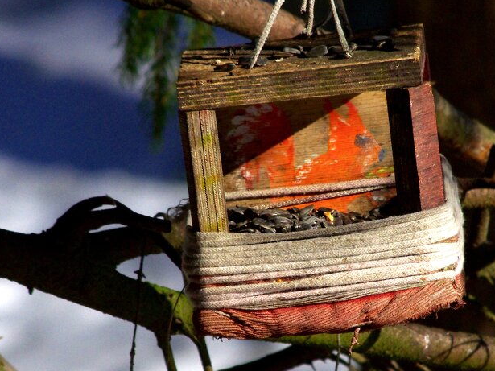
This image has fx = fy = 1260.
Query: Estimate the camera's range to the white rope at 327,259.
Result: approx. 24 inches
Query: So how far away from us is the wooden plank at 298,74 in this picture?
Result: approx. 24 inches
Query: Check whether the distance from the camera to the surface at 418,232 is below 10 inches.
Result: no
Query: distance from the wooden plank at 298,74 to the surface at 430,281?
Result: approx. 5 inches
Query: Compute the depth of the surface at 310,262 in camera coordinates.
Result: approx. 24 inches
